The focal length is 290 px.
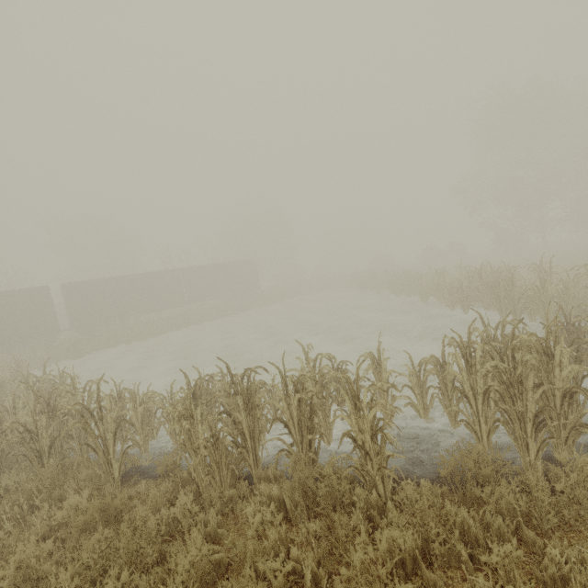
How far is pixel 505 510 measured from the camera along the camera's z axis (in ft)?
10.5

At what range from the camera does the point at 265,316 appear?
26578 mm

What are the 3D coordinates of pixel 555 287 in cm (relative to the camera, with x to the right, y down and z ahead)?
(815, -21, 916)

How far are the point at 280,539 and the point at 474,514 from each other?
84.6 inches

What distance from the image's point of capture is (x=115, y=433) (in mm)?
5266

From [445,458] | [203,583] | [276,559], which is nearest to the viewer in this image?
[276,559]

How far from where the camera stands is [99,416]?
210 inches

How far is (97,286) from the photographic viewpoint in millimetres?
24609

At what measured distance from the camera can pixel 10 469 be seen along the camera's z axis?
5.96 metres

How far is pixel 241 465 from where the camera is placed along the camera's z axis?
4473 mm

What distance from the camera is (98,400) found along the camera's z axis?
16.8 ft

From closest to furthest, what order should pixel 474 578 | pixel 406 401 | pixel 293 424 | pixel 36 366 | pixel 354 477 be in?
1. pixel 474 578
2. pixel 354 477
3. pixel 293 424
4. pixel 406 401
5. pixel 36 366

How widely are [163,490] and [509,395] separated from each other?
5.22 m

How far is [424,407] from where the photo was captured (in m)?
5.66

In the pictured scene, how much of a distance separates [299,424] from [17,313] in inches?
1025

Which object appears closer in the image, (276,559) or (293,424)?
(276,559)

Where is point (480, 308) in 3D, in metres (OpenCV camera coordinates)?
(8.61, 0.66, 13.61)

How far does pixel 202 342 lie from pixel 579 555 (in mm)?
20041

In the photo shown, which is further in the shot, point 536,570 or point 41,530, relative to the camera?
point 41,530

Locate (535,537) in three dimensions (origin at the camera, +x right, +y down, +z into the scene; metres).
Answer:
(2.37, 2.39, 2.89)

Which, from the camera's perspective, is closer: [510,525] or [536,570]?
[536,570]
